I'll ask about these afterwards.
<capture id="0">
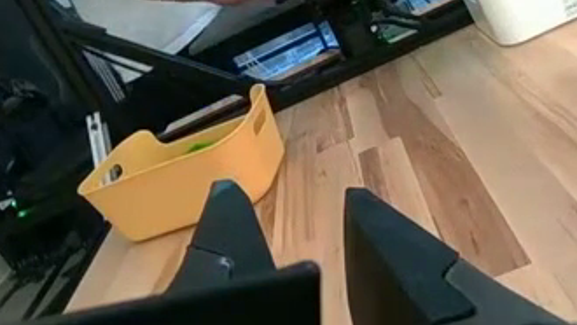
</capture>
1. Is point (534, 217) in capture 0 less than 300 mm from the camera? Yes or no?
no
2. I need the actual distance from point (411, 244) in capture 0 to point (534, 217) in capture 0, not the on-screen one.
307 mm
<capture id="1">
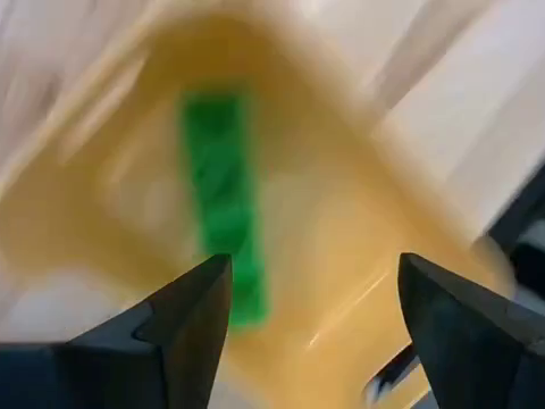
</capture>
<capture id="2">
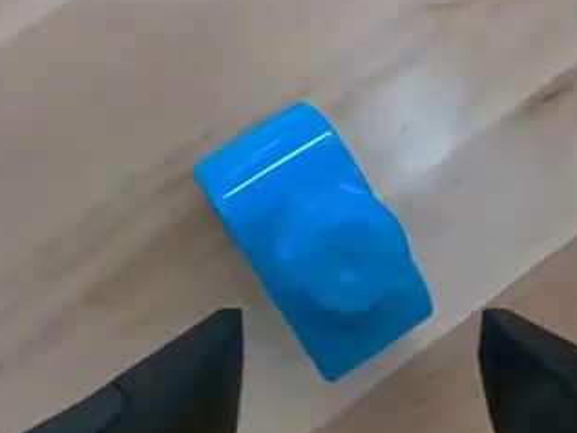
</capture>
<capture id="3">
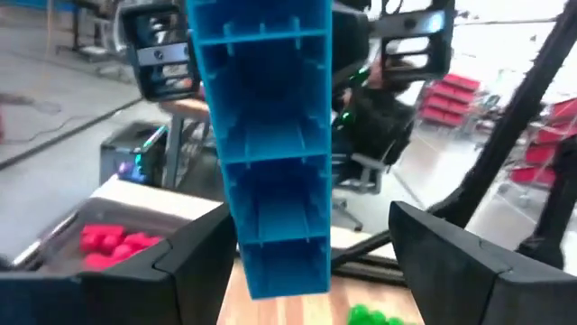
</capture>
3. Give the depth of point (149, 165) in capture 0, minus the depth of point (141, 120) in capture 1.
514 mm
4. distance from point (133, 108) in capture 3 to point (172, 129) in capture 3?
2394 mm
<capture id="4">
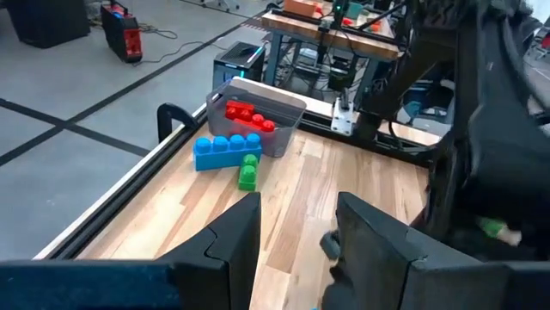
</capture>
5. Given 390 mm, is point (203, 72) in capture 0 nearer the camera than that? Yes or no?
no
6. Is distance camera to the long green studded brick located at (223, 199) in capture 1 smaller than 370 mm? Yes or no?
yes
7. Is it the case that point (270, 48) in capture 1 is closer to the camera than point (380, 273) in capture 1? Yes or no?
yes
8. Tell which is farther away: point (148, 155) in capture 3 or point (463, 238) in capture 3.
point (148, 155) in capture 3
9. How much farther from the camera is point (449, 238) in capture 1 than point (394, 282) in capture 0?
174 mm
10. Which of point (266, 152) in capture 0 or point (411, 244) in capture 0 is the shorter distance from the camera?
point (411, 244) in capture 0
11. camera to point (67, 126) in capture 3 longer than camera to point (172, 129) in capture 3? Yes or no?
yes
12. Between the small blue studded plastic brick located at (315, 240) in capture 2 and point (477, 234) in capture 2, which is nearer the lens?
the small blue studded plastic brick located at (315, 240) in capture 2
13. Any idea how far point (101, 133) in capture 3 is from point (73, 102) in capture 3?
844 mm
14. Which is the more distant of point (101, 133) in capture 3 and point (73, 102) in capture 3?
point (73, 102) in capture 3
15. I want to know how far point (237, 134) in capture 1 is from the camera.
201 mm
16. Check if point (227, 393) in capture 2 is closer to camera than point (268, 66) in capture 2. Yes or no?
yes
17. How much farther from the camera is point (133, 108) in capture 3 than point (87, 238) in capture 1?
3318 mm
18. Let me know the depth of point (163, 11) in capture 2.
159 mm
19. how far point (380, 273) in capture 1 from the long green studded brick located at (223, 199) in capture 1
128 mm
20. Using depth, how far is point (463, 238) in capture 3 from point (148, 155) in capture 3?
1766 mm
